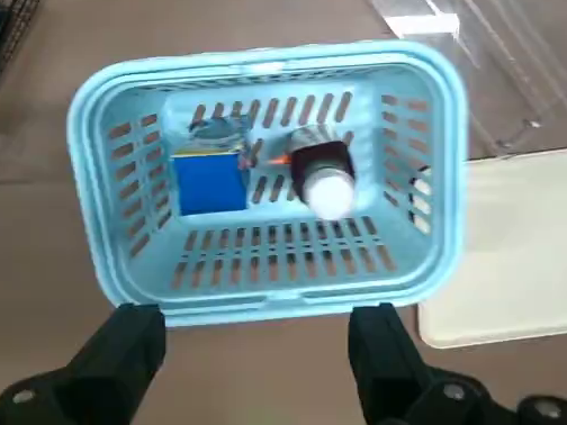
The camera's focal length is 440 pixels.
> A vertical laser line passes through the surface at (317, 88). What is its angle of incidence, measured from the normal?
2 degrees.
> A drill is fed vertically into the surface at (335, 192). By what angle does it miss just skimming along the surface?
84 degrees.
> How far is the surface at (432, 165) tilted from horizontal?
85 degrees.
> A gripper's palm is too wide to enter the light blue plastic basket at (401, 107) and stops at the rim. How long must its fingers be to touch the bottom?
0.18 m.
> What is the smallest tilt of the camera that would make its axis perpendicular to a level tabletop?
19 degrees.
